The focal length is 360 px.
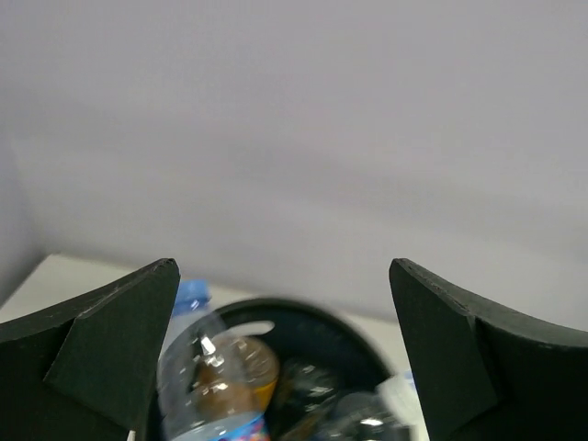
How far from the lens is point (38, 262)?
63.1 centimetres

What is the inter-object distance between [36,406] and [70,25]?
472 mm

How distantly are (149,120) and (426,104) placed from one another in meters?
0.350

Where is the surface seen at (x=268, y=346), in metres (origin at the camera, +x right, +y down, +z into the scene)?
(-0.027, 0.118, 0.351)

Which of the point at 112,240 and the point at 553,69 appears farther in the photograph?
the point at 112,240

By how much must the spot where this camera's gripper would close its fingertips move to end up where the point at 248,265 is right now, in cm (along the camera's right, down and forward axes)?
(-7.6, 5.3, 46.6)

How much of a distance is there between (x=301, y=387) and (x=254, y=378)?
50 millimetres

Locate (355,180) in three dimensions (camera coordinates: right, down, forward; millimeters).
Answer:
(81, -62, 496)

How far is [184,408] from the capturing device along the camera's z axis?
248 mm

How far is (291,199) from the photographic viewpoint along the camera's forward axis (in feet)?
1.723

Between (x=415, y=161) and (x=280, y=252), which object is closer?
(x=415, y=161)

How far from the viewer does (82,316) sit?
0.280ft

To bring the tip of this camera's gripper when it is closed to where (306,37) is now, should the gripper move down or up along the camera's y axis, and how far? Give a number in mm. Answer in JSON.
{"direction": "up", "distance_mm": 223}

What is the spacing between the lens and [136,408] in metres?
0.113

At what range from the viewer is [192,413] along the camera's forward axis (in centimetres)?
24.7

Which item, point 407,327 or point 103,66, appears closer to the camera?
point 407,327

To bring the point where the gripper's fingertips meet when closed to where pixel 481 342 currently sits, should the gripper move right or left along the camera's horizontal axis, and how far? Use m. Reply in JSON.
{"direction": "right", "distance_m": 0.046}

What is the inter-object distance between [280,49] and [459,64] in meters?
0.200

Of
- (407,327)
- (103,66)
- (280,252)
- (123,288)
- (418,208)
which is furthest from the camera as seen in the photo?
(280,252)

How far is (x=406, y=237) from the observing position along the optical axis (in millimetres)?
549

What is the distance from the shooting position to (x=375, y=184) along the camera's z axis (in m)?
0.497

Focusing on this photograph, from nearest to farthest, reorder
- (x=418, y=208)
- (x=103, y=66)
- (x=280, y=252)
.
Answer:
(x=103, y=66) < (x=418, y=208) < (x=280, y=252)

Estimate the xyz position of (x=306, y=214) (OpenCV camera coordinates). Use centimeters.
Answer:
(1.5, -1.7, 53.9)

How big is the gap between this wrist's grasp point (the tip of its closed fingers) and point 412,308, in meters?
0.054

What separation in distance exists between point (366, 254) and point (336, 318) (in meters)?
0.264

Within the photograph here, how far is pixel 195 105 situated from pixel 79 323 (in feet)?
1.355

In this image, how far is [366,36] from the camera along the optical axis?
15.21 inches
